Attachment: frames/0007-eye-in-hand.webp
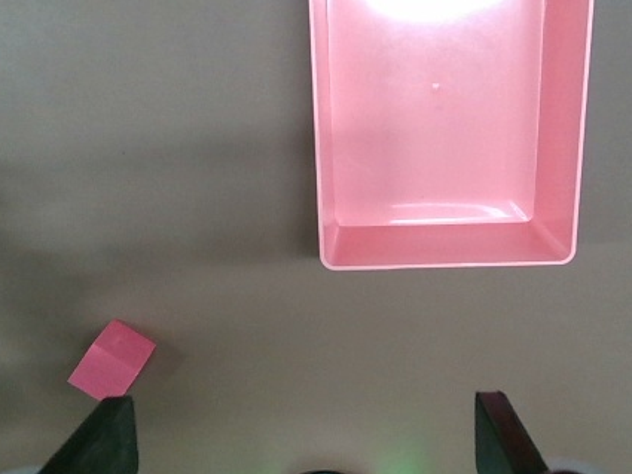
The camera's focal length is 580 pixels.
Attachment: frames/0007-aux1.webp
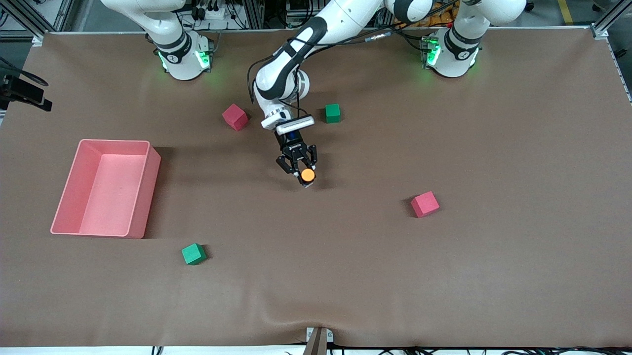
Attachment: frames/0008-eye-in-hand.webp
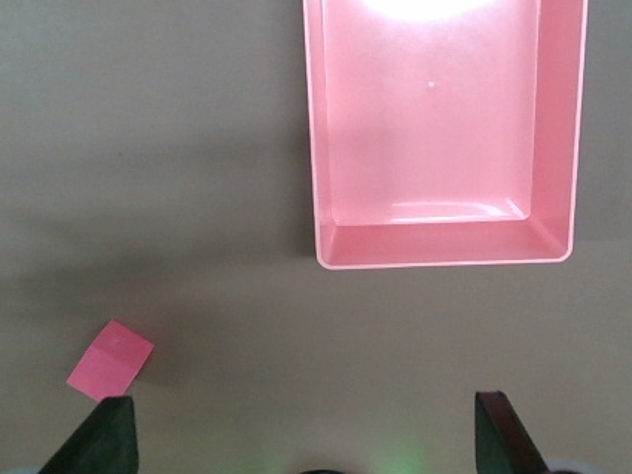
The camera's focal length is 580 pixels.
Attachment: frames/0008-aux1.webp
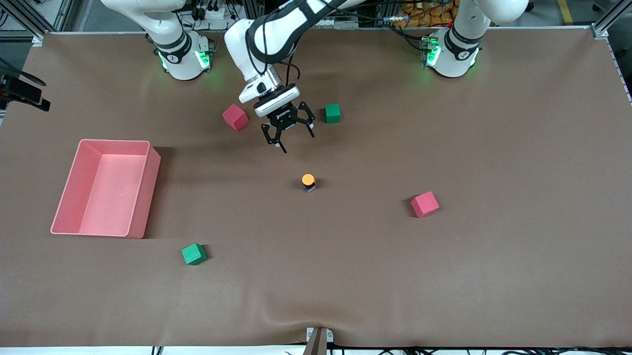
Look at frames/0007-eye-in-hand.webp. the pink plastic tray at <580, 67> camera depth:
19in.
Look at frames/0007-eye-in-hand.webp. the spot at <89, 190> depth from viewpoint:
26in.
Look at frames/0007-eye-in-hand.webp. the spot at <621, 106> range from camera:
23in.
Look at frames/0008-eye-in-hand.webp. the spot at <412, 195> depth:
25in.
